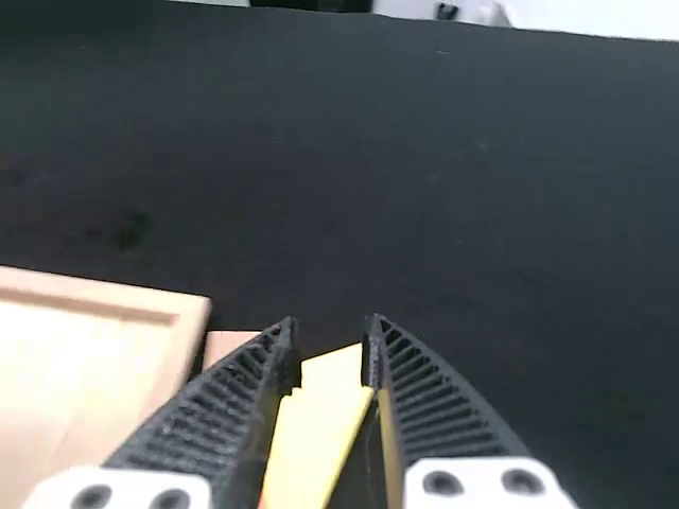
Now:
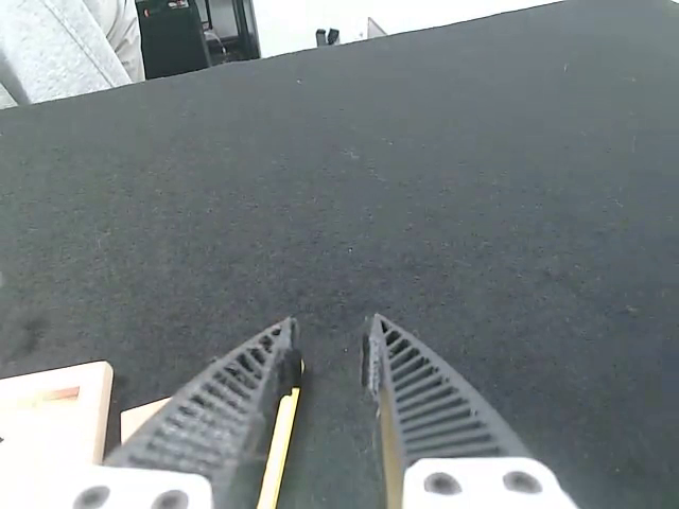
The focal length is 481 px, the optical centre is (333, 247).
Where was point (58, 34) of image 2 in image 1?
out of view
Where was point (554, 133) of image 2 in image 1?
out of view
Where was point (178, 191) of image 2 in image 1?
[301, 131]
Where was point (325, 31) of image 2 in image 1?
[445, 6]
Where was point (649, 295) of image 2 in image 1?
out of view
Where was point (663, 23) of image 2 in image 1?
out of view
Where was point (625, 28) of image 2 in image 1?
out of view
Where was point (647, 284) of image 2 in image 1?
out of view
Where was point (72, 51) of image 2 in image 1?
out of view
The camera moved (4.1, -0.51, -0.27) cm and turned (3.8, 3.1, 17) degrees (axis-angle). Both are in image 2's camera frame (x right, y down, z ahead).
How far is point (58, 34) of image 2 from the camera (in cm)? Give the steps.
Match in image 1: out of view, so can't triangulate
Depth by eye ~ 42.9 cm
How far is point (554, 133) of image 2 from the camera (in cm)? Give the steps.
Match in image 1: out of view, so can't triangulate
Depth by eye ~ 29.4 cm
